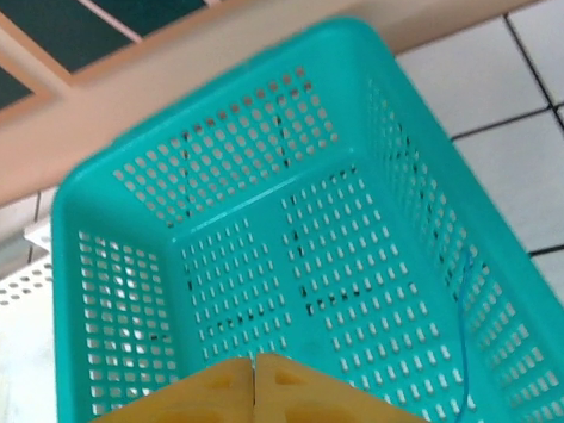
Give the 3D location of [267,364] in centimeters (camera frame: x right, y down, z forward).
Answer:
(-0.3, 2.8, 8.6)

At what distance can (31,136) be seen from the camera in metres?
0.46

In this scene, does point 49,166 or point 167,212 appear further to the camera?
point 49,166

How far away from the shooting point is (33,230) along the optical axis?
375 millimetres

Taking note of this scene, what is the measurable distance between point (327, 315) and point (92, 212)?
0.633 feet

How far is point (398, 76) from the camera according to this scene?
275 mm

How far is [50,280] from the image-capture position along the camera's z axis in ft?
1.41

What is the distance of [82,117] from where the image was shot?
44.3 centimetres

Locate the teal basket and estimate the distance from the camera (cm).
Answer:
[125,310], 33.7 cm

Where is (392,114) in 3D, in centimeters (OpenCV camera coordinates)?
(6.5, -5.7, 28.4)

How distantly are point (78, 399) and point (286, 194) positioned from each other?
21.4cm

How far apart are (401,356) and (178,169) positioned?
0.684 feet

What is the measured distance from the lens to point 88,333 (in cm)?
29.8

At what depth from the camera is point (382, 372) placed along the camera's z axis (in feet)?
1.01

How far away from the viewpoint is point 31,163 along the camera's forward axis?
49.1 centimetres

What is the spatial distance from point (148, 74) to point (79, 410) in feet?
0.92

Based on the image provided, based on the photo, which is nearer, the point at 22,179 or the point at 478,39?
the point at 478,39

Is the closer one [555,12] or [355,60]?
[355,60]
